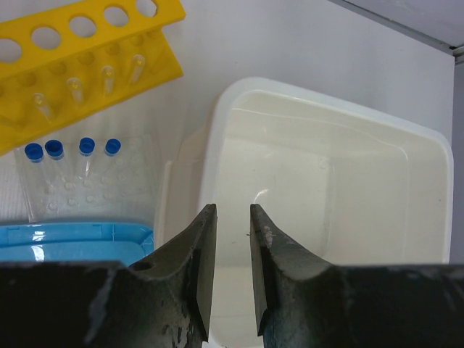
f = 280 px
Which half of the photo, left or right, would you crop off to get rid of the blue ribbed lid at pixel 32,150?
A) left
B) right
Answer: A
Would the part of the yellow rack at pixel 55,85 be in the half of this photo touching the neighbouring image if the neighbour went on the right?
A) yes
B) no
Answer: B
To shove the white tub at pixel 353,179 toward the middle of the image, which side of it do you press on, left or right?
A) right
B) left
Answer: A
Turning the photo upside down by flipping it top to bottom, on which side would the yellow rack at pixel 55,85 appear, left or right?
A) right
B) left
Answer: B
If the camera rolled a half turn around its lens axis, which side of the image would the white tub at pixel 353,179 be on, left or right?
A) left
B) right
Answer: A
